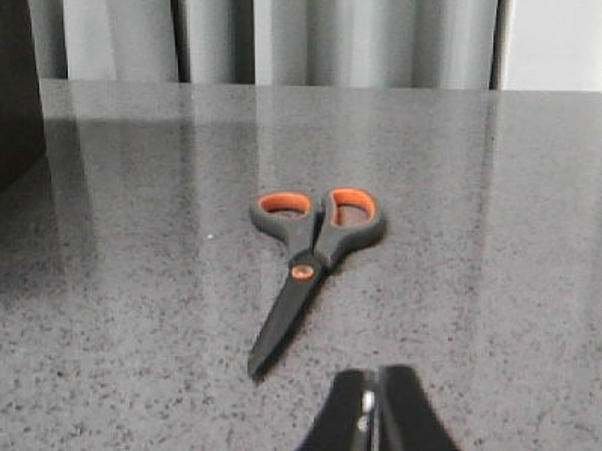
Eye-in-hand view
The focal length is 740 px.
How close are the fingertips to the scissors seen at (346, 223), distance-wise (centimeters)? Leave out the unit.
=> 32.2
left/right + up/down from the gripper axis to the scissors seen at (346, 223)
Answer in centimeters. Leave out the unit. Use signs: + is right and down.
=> [-1.4, 8.5]
